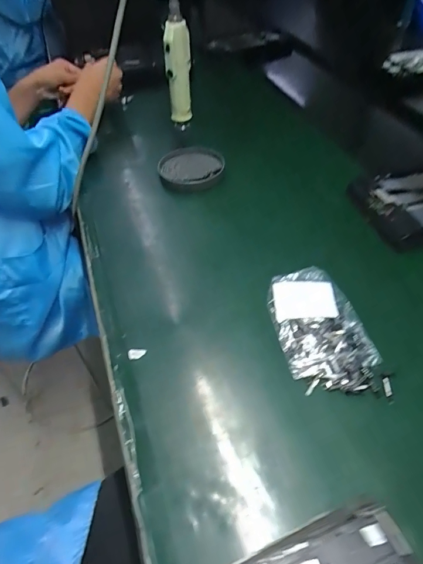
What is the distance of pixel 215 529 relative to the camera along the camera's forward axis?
1.024 feet

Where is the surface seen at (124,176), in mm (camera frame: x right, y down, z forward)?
(-160, -193, 695)

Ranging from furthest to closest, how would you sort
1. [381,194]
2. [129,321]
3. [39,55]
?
1. [39,55]
2. [381,194]
3. [129,321]

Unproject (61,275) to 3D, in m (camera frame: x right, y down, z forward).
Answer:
(-0.279, -0.011, 0.700)

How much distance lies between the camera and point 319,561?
0.275 m

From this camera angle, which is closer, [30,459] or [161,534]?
[161,534]

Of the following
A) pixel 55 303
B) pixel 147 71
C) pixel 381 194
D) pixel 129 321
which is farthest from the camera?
pixel 147 71

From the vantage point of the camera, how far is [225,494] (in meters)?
0.329

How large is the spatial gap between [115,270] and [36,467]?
2.786 ft

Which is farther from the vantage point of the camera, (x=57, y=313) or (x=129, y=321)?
(x=57, y=313)

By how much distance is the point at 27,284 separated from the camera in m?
0.684

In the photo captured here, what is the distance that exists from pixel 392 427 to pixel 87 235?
0.467 m

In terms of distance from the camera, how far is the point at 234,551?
0.301 metres

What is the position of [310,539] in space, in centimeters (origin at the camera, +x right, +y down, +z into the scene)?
(7.4, 19.3, 28.3)

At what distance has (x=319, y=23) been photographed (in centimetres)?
175.5

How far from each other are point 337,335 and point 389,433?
109 millimetres

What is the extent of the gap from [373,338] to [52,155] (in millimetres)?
551

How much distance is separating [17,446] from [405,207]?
3.881ft

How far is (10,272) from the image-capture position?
2.205 feet

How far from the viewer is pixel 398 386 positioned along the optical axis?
393mm

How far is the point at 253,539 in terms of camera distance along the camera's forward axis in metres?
0.306

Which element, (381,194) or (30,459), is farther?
(30,459)

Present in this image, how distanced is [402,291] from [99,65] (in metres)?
0.698
